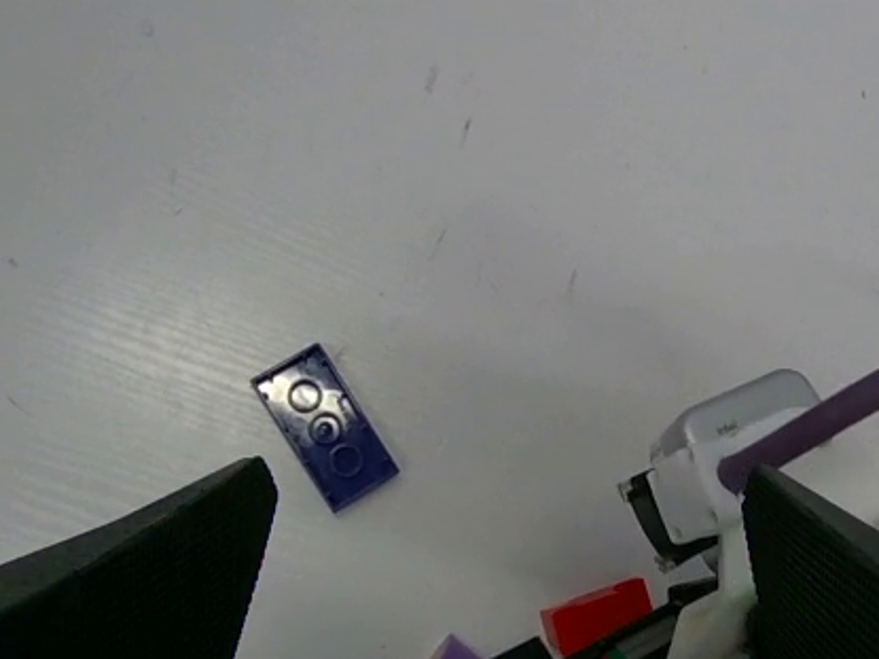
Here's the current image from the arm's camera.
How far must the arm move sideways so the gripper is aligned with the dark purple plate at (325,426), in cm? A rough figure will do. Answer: Left 8cm.
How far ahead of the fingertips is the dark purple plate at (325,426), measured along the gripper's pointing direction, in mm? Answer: 120mm.
